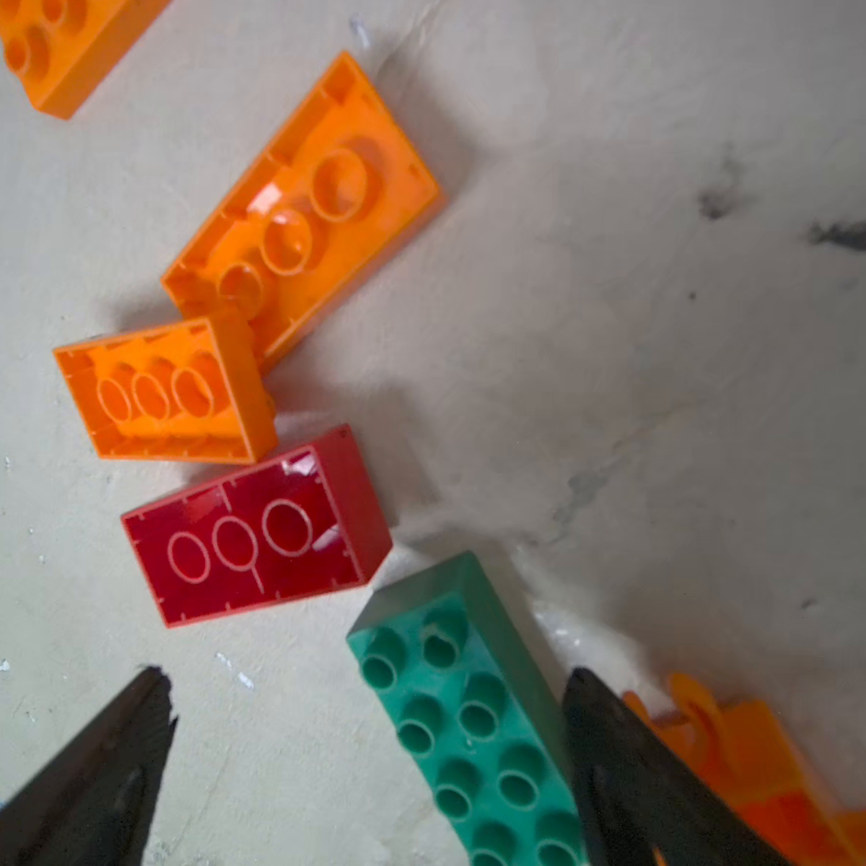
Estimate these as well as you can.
Does the red brick near [255, 527] need to be pushed right or left to be horizontally centred in the photo? Answer: right
Tell me whether the green brick near [467, 721] is left or right of the red brick near [255, 527] in the image. Answer: right
Which direction in the image, down or up, should the red brick near [255, 527] be moved toward the green brick near [467, 721]? Answer: down
